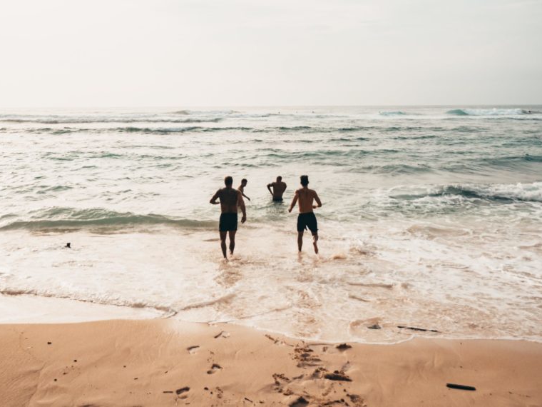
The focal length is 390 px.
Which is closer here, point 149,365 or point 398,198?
point 149,365

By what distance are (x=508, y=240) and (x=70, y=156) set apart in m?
20.7

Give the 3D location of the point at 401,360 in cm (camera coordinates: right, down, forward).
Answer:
(138, 166, 411)

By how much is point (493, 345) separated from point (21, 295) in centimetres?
643

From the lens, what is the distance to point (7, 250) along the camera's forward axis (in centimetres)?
802

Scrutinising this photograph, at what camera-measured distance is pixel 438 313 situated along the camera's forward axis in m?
5.36

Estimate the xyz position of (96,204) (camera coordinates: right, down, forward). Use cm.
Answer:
(-542, 3, 1203)

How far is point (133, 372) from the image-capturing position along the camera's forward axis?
3.81m

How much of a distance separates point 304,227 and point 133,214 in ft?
17.2

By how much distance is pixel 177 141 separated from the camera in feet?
98.0

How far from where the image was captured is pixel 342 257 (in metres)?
7.76

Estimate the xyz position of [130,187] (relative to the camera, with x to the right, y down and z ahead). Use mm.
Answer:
(-5334, -608, 14660)

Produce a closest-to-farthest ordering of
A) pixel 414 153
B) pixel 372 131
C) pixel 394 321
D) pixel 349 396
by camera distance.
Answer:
pixel 349 396 < pixel 394 321 < pixel 414 153 < pixel 372 131

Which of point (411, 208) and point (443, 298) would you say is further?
point (411, 208)

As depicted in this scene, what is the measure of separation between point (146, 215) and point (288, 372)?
7970 millimetres

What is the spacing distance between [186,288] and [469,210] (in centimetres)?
910

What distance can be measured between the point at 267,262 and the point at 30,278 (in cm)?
409

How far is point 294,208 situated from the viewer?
39.9ft

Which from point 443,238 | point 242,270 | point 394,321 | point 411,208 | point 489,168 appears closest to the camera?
point 394,321

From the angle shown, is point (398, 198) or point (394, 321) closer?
point (394, 321)

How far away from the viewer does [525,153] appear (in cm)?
2334

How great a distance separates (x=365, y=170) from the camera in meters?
18.7

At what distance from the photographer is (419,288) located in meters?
6.24
